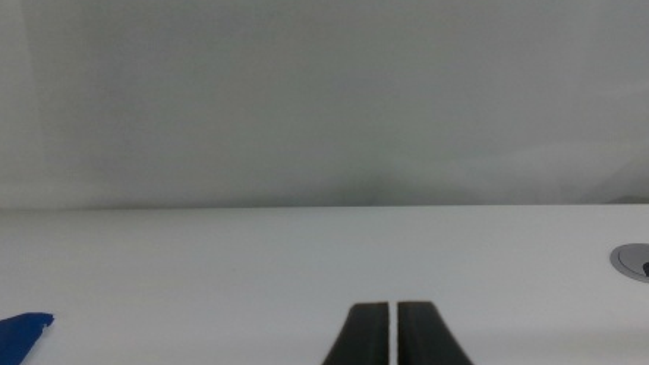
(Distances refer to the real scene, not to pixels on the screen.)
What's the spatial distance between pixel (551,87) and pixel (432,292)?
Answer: Approx. 23.0 centimetres.
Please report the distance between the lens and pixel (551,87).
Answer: Approx. 57.4 centimetres.
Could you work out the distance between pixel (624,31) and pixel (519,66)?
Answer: Approx. 9.5 centimetres.
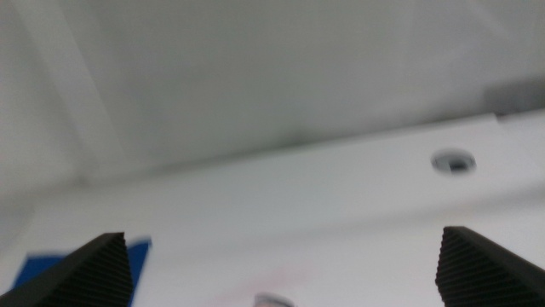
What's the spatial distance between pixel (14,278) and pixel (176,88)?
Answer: Approx. 34.0 centimetres.
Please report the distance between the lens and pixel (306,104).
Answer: Approx. 62.1 centimetres.
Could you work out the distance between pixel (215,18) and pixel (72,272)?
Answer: Approx. 49.2 centimetres.
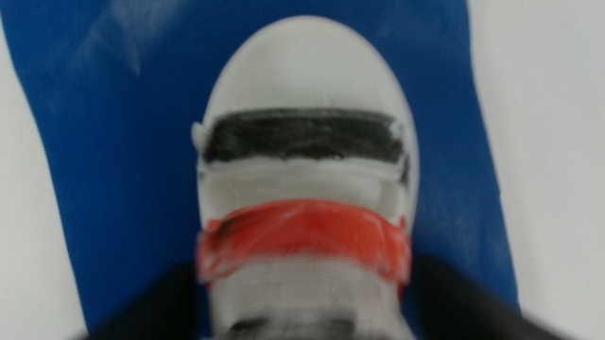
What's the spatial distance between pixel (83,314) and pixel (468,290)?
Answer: Approx. 12.4 centimetres.
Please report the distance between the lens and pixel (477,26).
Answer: Approx. 13.9 centimetres.
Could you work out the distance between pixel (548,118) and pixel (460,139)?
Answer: Approx. 2.9 centimetres.
